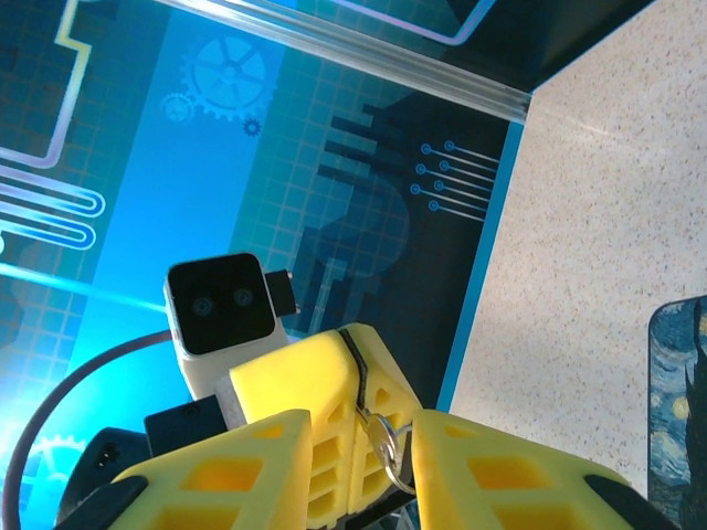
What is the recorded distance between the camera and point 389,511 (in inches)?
6.28

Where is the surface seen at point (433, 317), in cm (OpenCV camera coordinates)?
(13.8, 8.4, 76.1)

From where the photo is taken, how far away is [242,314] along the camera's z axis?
0.192 m

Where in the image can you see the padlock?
(387, 451)

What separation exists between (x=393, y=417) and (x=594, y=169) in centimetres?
46.7

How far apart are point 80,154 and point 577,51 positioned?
76.3cm

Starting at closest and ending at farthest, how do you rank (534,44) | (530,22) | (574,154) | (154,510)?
(154,510) → (574,154) → (530,22) → (534,44)

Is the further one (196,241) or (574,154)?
(196,241)

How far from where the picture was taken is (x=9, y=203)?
26.05 inches

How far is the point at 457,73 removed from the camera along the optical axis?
0.730 meters

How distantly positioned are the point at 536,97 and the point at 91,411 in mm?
865

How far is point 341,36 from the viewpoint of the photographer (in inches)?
27.95

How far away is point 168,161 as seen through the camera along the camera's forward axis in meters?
0.698

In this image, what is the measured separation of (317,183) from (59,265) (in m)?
0.429

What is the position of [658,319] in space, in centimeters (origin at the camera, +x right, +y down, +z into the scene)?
(18.1, 3.0, 25.5)

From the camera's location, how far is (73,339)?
2.212 ft

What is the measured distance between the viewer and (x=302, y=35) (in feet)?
2.326

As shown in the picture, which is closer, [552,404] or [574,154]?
[552,404]
